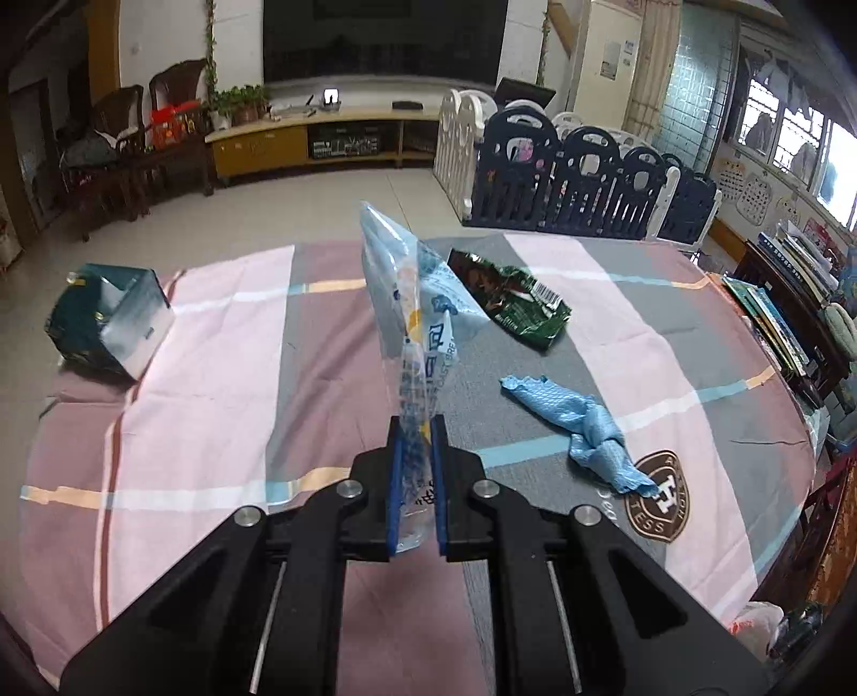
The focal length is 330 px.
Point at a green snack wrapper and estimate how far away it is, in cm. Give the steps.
Position in the image: (513, 297)
Edge pixels: (449, 252), (561, 335)
Size in pixels = sqrt((561 - 449)**2 + (335 - 252)**2) = 139 px
True size ~ 13.0 cm
Distance = focal length * true size / size in pixels = 330 * 13.0 / 139 = 30.9 cm
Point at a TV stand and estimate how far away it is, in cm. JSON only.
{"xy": [321, 140], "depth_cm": 168.5}
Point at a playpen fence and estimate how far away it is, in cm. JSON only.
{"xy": [589, 181], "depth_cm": 126.6}
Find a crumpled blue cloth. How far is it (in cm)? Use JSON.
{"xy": [583, 428], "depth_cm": 21.0}
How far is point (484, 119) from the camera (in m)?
1.118
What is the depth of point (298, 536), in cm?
5.6
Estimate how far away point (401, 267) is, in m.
0.105
